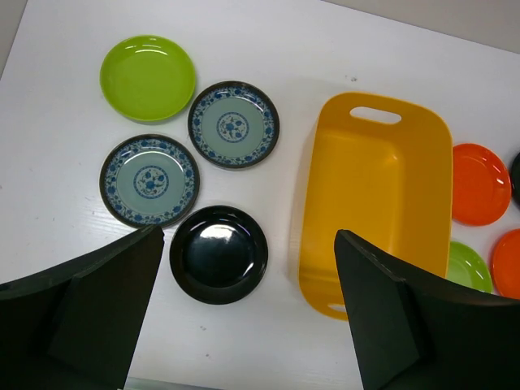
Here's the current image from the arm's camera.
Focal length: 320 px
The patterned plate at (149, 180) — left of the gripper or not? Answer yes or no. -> Yes
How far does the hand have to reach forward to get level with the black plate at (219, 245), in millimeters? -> Roughly 176 mm
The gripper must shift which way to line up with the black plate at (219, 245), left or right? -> Left
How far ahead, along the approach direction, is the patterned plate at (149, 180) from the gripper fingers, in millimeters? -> Roughly 257 mm
